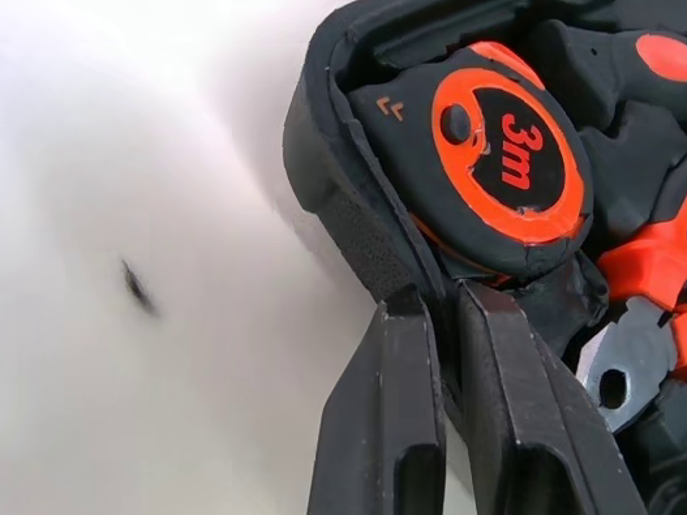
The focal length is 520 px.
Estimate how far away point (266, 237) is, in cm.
12.5
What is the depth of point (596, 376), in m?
0.10
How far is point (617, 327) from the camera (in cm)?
10.5
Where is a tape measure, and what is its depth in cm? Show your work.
Position in the image: (481, 154)
Endpoints: (434, 63), (543, 272)
Size in the image = sqrt((543 - 434)**2 + (272 - 63)**2) = 236 px
Physical size ~ 4.5 cm
Distance from the camera = focal length * physical size / size in the image = 520 * 4.5 / 236 = 9.9 cm
